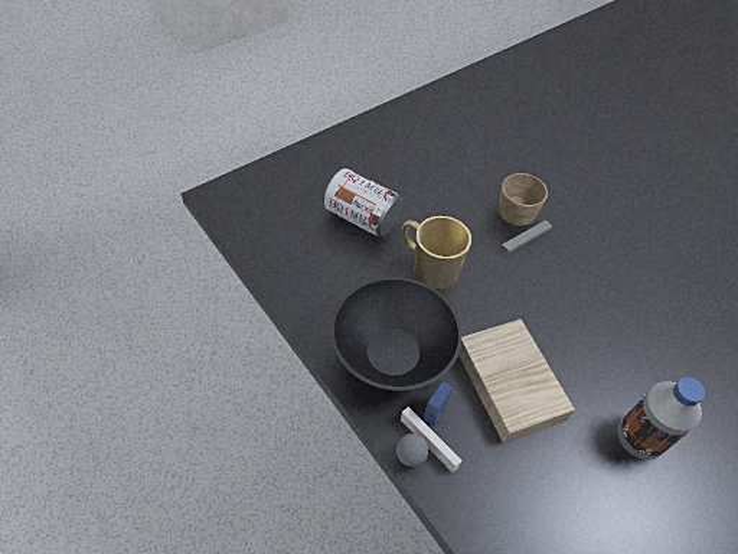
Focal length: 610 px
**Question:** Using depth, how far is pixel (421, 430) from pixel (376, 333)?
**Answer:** 6.4 in

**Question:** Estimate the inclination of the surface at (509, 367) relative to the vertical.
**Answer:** 90°

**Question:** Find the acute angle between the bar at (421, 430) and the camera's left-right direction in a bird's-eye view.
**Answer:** 48°

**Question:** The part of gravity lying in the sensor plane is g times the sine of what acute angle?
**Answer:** 36°

